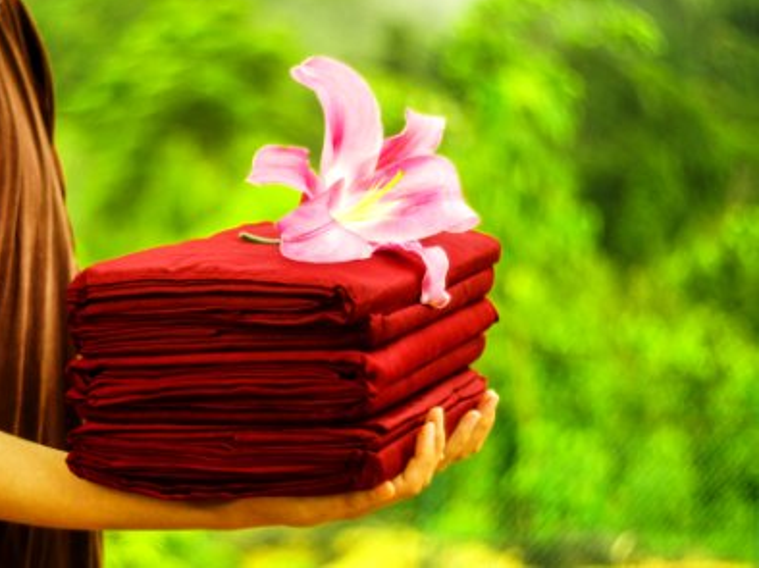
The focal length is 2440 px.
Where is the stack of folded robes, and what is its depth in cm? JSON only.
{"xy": [268, 366], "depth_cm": 152.5}
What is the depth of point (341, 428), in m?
1.51
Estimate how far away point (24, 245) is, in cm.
171.7
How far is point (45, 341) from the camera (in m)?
1.75
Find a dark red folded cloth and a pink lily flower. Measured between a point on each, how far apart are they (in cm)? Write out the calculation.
Dark red folded cloth: pixel (257, 285), depth ~ 151.8 cm
Pink lily flower: pixel (366, 181), depth ~ 162.8 cm
Gap across the image ~ 10.1 cm
Depth gap = 162.8 - 151.8 = 11.0 cm
Total distance = sqrt(gap across the image**2 + depth gap**2) = sqrt(10.1**2 + 11.0**2) = 14.9 cm
